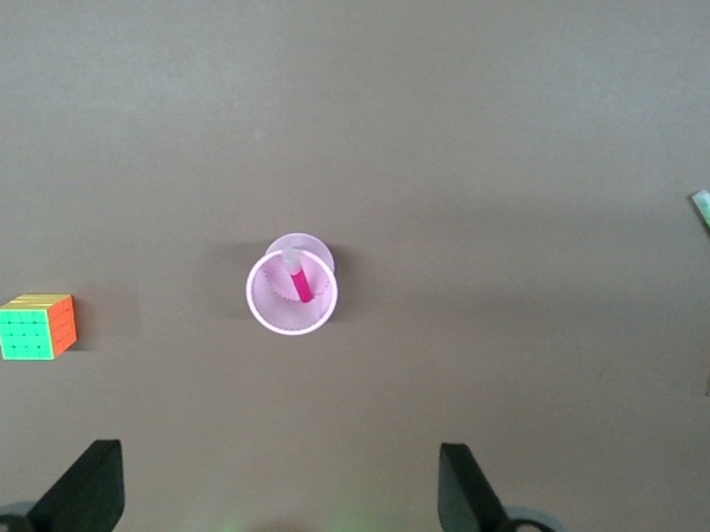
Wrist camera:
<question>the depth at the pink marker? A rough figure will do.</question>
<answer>520 mm</answer>
